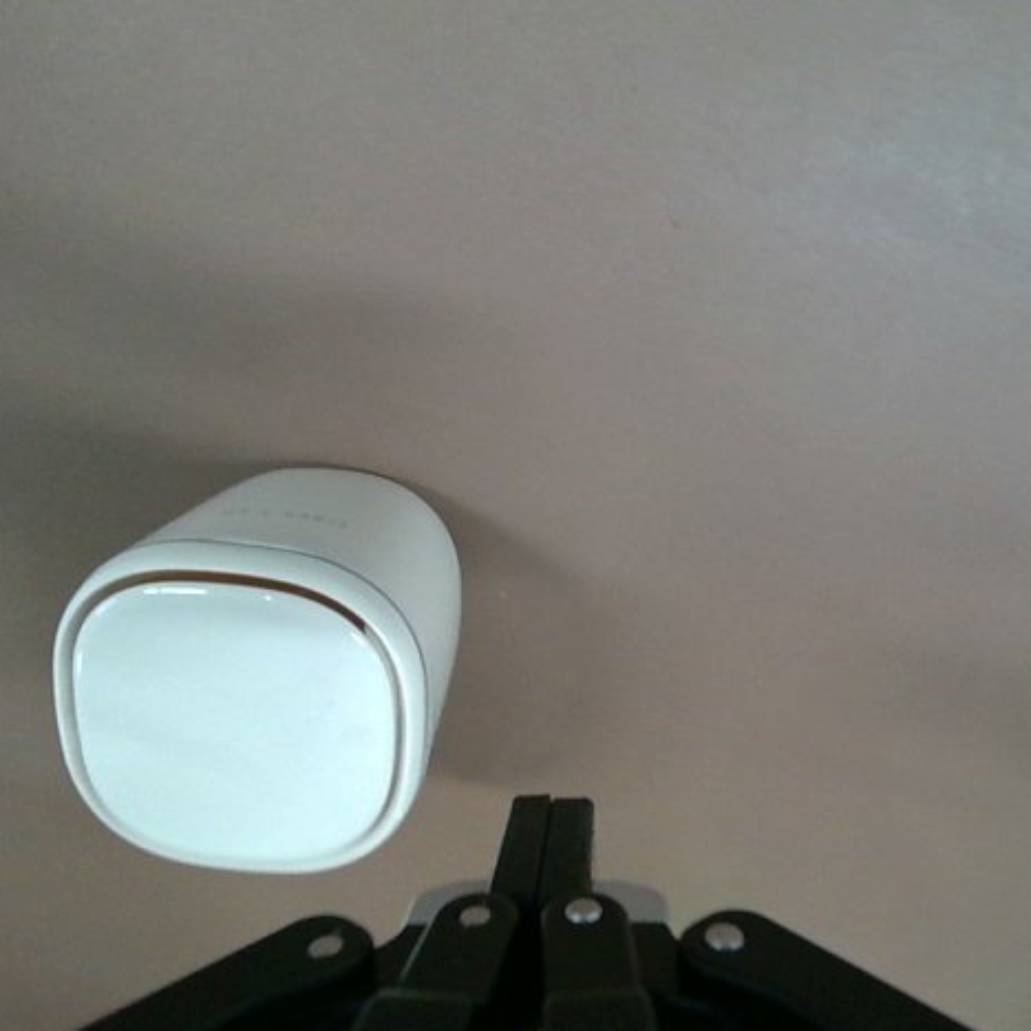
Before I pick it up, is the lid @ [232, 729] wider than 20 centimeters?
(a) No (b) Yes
a
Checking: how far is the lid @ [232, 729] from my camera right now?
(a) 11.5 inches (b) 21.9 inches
a
